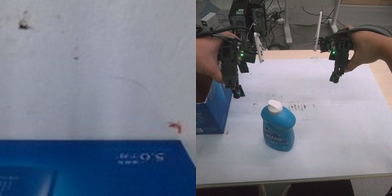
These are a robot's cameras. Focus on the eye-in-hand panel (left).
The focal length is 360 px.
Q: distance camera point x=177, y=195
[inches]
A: The camera is 8.0in from point x=177, y=195.
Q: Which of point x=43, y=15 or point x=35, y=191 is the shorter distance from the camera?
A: It looks like point x=35, y=191 is nearer.
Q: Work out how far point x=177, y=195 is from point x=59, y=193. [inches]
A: About 2.6in, straight-line.
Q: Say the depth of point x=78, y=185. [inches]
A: Roughly 8.3in.
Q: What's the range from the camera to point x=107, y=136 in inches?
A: That's 10.7in.
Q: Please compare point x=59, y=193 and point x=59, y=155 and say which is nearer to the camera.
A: Point x=59, y=193 is nearer.
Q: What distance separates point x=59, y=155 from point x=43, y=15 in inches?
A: That's roughly 3.8in.
